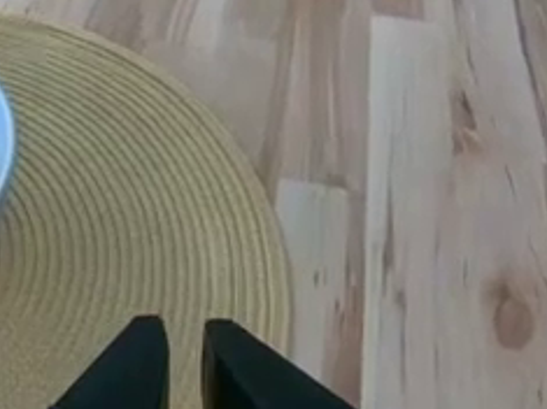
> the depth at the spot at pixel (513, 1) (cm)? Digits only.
51.2
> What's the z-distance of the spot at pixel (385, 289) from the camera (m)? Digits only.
0.354
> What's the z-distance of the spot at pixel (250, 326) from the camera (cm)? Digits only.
32.8
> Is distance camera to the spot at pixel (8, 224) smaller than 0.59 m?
yes
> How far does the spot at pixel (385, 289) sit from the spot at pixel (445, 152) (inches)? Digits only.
3.9
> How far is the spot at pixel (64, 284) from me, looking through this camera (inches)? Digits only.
12.7
